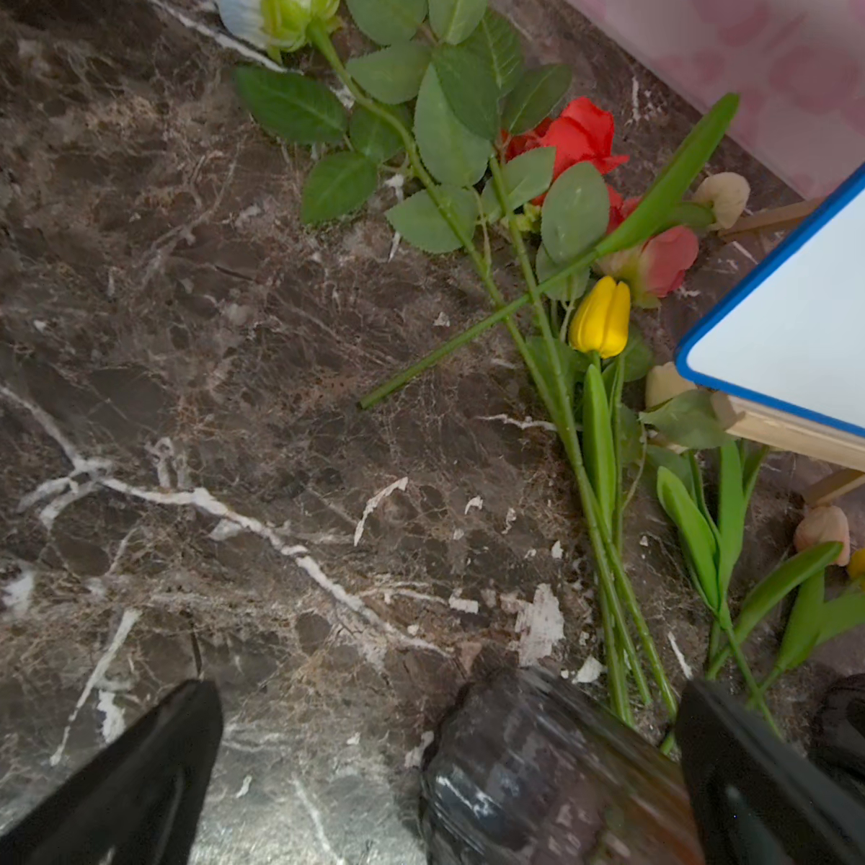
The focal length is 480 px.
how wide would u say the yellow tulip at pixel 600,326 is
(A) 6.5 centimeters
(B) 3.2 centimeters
(B) 3.2 centimeters
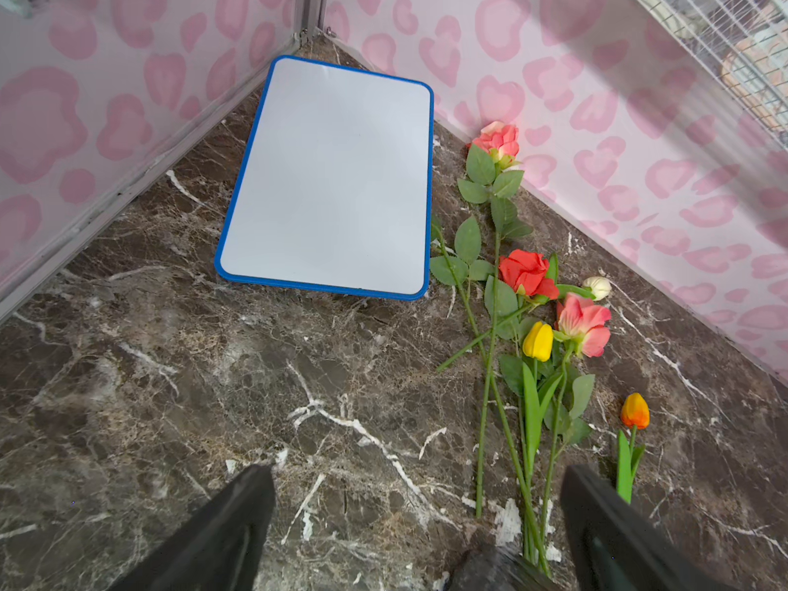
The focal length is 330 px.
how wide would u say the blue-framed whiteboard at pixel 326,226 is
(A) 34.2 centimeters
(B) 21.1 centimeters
(B) 21.1 centimeters
